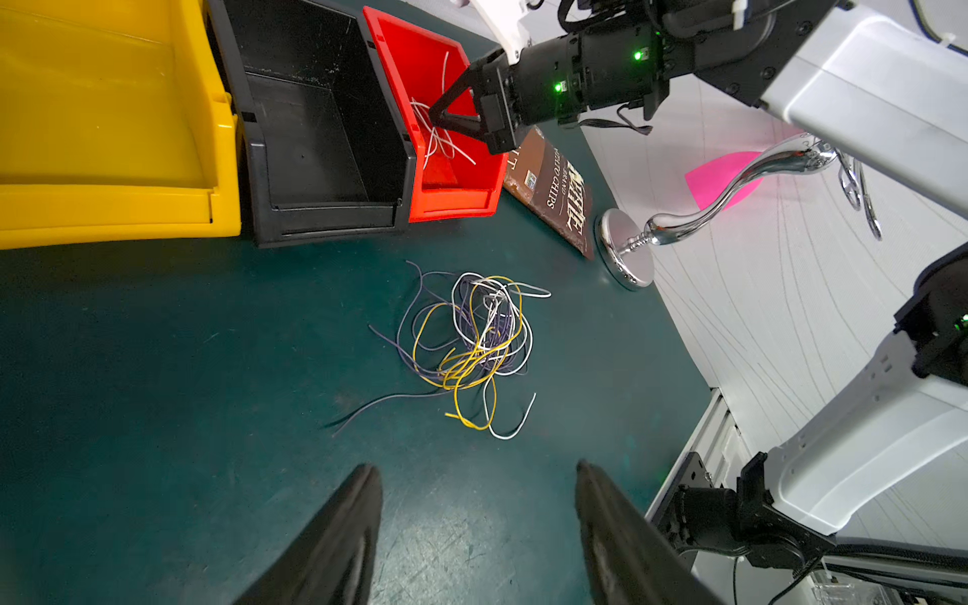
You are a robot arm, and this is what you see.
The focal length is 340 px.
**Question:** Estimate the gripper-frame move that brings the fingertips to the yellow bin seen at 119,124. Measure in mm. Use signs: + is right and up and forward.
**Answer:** -241, 79, 188

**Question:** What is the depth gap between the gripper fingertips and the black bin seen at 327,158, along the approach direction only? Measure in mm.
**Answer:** 272

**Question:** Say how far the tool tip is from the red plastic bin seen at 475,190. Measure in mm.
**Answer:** 304

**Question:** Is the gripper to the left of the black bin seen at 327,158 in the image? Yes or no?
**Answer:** No

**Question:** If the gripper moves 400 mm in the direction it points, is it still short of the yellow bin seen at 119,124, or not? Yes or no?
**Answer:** No

